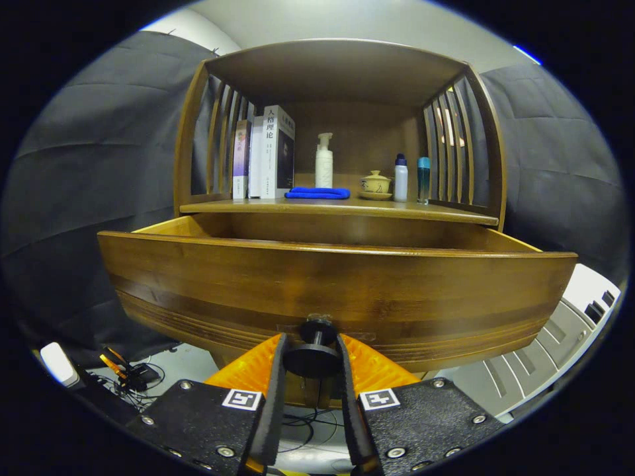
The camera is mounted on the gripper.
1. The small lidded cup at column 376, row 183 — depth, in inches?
19.5 inches
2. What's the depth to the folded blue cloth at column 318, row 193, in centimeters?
49.1 centimeters
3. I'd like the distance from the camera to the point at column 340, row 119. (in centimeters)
57.6 centimeters
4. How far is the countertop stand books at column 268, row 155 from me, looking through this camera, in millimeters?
456 millimeters
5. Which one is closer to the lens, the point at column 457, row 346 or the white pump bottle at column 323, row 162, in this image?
the point at column 457, row 346
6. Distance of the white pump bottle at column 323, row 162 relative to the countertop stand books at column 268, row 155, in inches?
5.5 inches
